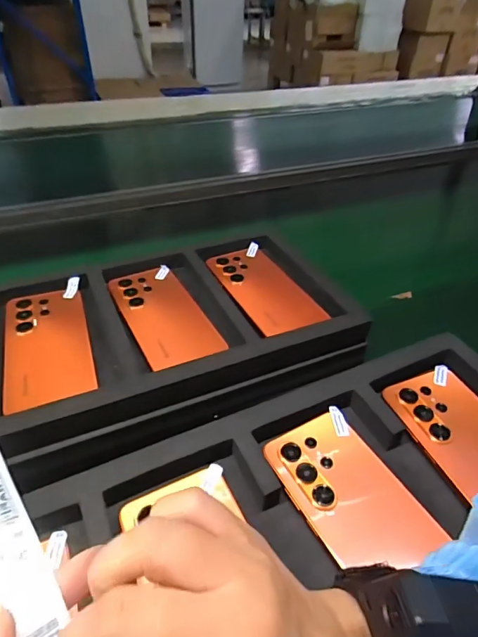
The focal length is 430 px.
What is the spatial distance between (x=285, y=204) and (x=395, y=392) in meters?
1.371

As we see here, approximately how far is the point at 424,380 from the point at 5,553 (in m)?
0.350

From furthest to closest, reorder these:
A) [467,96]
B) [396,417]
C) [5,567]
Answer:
[467,96] → [396,417] → [5,567]

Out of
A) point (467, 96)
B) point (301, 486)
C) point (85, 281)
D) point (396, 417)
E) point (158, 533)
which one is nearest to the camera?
point (158, 533)

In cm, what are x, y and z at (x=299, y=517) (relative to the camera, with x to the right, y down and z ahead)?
(4.3, 14.2, 31.0)

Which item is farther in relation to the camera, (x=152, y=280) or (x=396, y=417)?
(x=152, y=280)

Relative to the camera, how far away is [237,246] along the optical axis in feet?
1.837

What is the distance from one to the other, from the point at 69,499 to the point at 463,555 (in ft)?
0.772

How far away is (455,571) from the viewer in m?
0.197

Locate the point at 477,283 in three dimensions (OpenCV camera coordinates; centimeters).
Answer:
(59.8, -8.7, 108.9)

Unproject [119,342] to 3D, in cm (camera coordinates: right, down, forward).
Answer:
(-11.4, 2.2, 41.4)

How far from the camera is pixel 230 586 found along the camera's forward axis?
0.142m

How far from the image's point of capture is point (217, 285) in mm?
495

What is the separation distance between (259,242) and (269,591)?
1.538 feet

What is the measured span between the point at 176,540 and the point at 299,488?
0.631ft

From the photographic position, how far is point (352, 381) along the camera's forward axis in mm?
381

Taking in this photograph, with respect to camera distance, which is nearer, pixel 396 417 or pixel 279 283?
pixel 396 417

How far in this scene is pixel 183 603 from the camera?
0.133 m

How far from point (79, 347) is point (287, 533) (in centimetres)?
25.5

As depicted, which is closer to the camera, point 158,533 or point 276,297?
point 158,533

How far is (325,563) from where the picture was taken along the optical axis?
28.7 centimetres

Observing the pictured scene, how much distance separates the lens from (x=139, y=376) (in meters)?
0.381

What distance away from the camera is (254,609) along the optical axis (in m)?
0.138
